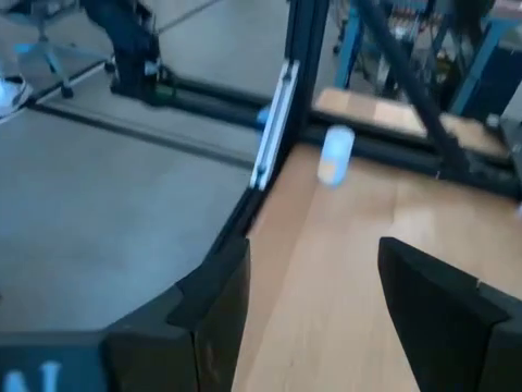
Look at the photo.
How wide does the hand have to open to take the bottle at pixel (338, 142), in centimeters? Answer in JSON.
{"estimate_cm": 3.3}
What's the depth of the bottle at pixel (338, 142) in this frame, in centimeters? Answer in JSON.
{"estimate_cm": 39.6}
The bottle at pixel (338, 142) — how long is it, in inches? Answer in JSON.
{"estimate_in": 2.9}
